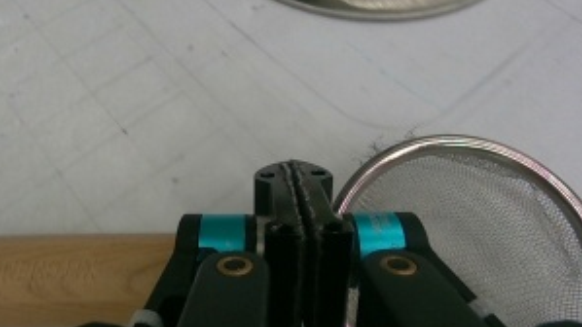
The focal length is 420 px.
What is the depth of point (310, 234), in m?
0.08
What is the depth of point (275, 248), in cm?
7.6
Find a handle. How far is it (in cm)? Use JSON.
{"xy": [26, 281], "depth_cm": 9.9}
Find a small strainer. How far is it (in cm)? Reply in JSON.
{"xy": [518, 238], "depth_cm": 9.8}
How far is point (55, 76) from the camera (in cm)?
14.6
